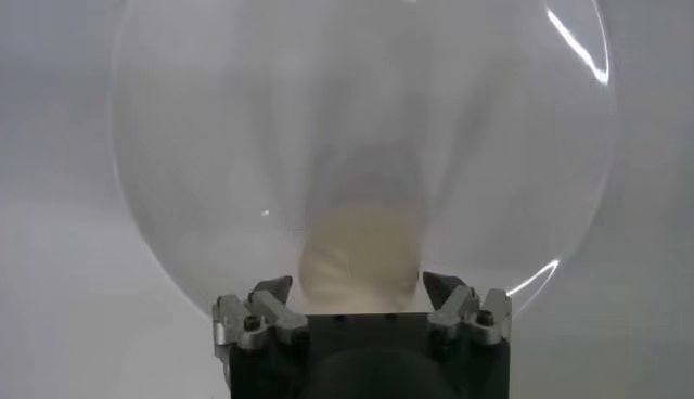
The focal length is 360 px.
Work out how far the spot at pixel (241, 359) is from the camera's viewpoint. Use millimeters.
139 millimeters
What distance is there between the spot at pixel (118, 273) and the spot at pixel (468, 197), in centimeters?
24.9 centimeters
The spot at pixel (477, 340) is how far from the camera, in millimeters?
151 millimeters
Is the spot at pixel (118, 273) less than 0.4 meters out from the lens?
yes
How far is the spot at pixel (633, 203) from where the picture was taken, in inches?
10.8 inches
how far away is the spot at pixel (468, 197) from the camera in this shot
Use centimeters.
25.6 centimeters
